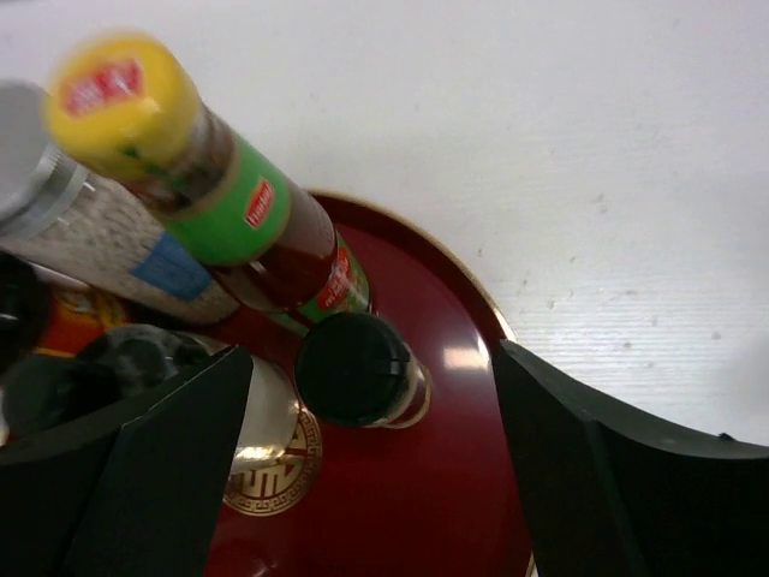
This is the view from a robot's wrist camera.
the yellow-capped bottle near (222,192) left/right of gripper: Left
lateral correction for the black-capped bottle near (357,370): Left: 0.5 cm
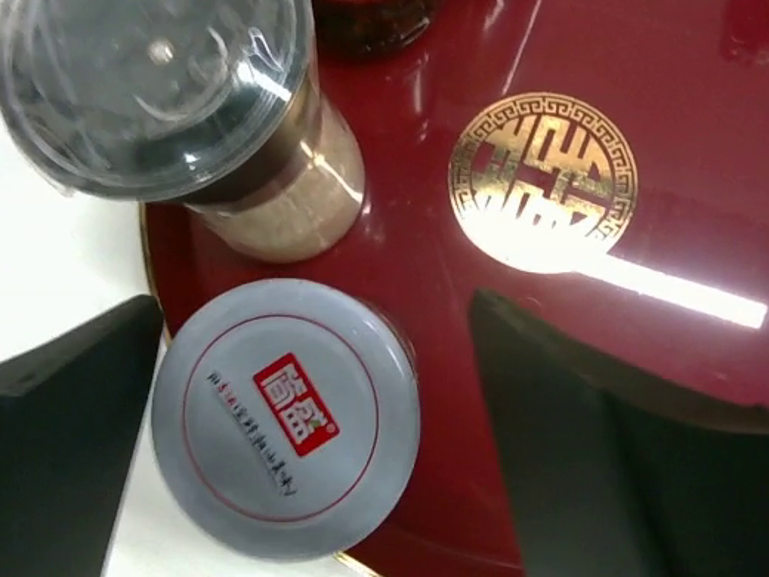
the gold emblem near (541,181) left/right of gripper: Right
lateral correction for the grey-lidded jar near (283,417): Left: 0.5 cm
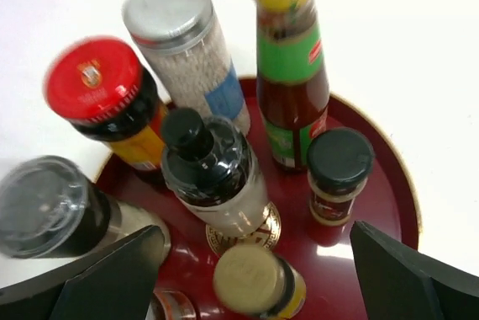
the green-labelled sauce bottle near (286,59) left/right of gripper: Right
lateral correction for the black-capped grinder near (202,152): Left: 3.2 cm
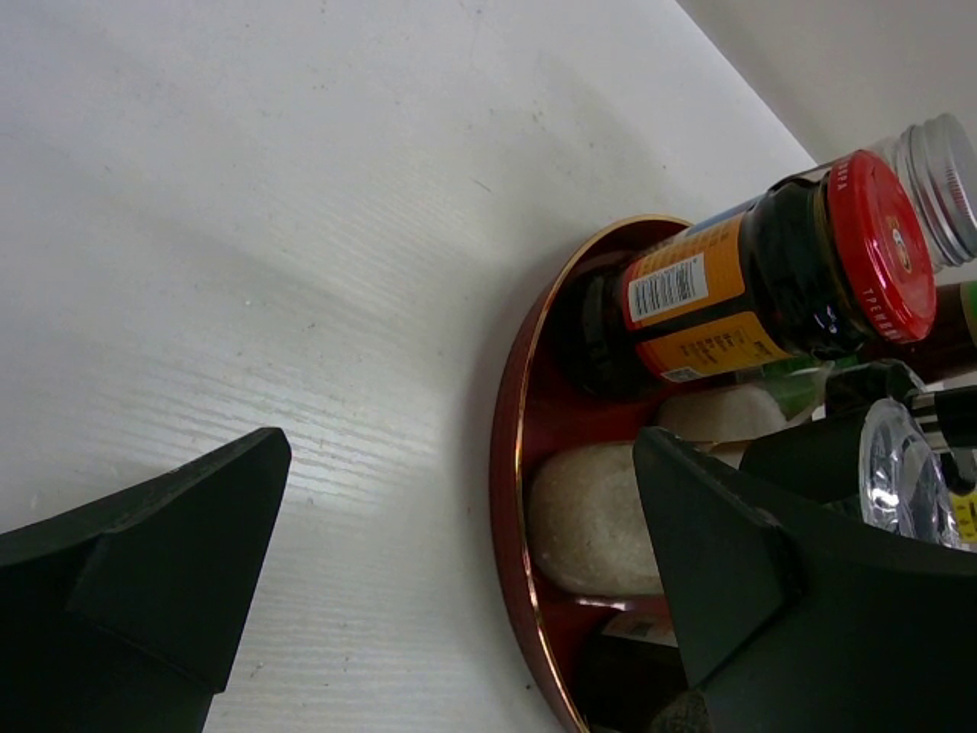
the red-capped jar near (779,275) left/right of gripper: Right
